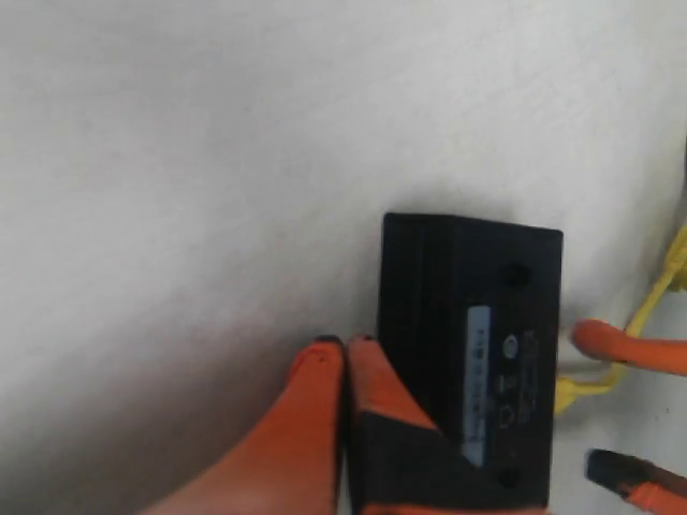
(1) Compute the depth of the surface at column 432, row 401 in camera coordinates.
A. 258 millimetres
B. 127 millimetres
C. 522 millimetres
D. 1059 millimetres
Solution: B.
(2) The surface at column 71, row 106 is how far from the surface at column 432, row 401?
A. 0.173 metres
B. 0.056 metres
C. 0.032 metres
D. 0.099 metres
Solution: D.
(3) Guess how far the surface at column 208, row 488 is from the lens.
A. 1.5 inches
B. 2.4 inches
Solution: B.
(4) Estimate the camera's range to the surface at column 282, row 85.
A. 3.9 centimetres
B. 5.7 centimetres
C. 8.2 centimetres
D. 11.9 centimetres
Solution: D.
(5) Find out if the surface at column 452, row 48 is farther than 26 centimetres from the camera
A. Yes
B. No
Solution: B.
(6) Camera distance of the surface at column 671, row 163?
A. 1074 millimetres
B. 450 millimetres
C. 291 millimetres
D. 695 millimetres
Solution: C.
